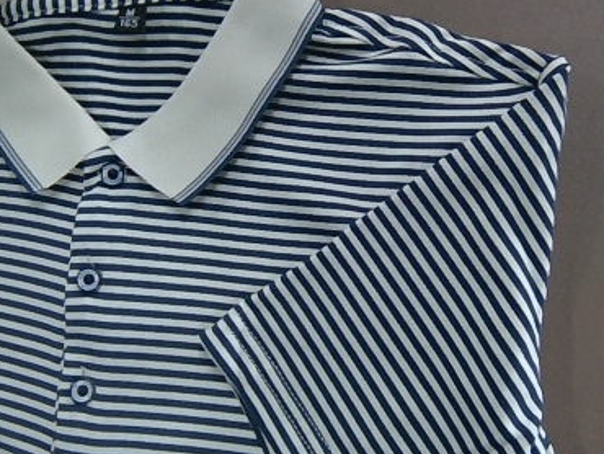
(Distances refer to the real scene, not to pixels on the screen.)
how far the spot at pixel [322, 342] from the spot at pixel [97, 382]
=> 104 millimeters.
How far back from the lens is the spot at pixel [464, 291]?
=> 305 millimeters.
the depth at the spot at pixel [97, 382]?
=> 345 millimeters.
What's the depth of the spot at pixel [250, 319] in this frame?
=> 329 millimeters.
depth of the spot at pixel [322, 342]
=> 321 millimeters.
Less than 600 millimeters between the lens and the spot at pixel [426, 379]?
=> Yep.
What is the depth value of the spot at pixel [431, 31]?
=> 331 millimeters.
